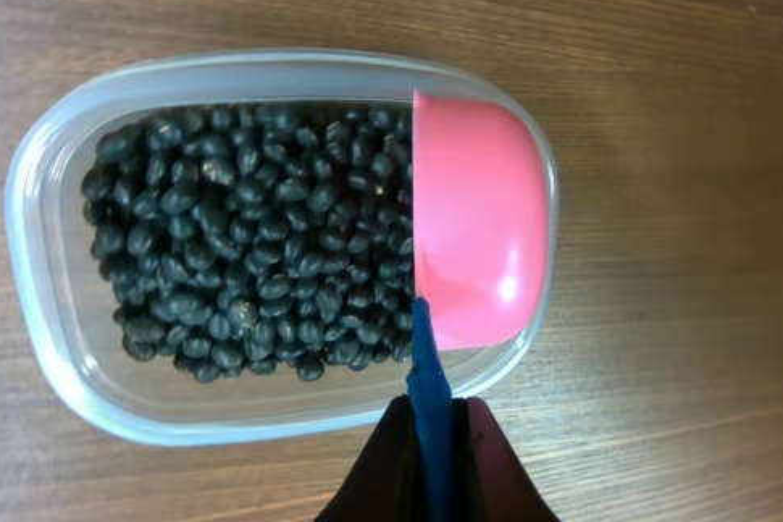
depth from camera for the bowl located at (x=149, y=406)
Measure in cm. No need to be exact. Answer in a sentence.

The bowl located at (x=149, y=406) has a depth from the camera of 16 cm.

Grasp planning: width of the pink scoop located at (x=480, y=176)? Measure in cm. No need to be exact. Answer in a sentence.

The pink scoop located at (x=480, y=176) is approximately 3 cm in width.

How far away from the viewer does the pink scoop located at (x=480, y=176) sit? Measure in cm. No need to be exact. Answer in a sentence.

Relative to the camera, the pink scoop located at (x=480, y=176) sits at a depth of 13 cm.

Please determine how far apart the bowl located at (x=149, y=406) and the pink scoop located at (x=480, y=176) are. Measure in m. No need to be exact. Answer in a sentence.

The actual distance between the bowl located at (x=149, y=406) and the pink scoop located at (x=480, y=176) is close to 0.13 m.

